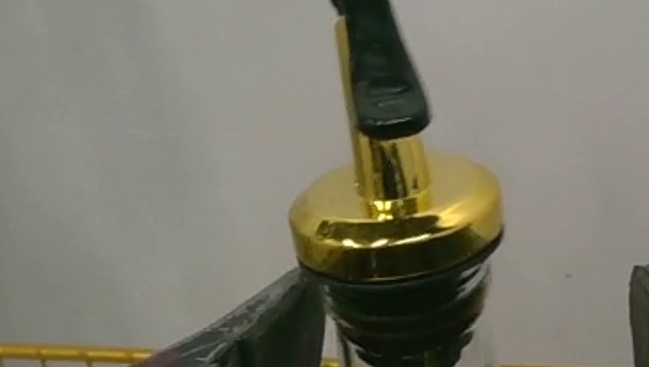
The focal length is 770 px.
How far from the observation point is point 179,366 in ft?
0.332

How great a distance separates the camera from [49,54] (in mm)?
380

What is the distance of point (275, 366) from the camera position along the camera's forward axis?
0.401 feet

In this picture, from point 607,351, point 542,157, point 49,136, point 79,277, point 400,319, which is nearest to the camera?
point 400,319

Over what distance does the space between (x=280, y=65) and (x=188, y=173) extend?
8.0cm

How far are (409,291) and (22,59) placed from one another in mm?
312

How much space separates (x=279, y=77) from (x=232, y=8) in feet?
0.105

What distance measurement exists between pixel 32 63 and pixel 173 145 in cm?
7.8

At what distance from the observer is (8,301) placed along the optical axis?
0.483 meters

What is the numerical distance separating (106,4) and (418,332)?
26.3cm

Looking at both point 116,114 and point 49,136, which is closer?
point 116,114

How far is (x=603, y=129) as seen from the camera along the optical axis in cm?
26.0

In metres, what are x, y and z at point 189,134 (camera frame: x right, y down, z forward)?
(-0.056, -0.022, 0.359)

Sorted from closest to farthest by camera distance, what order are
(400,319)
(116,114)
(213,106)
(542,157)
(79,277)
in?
(400,319)
(542,157)
(213,106)
(116,114)
(79,277)

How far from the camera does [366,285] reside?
127mm

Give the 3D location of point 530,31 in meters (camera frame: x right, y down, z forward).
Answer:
(0.071, -0.053, 0.259)

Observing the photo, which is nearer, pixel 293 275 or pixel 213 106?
pixel 293 275

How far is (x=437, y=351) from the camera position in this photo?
13.4 centimetres

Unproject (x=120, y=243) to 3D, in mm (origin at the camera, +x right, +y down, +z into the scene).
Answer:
(-98, 30, 413)

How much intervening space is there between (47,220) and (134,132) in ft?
0.298

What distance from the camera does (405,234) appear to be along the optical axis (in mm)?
124

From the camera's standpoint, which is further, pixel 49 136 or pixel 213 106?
pixel 49 136

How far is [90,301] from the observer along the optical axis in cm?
44.6
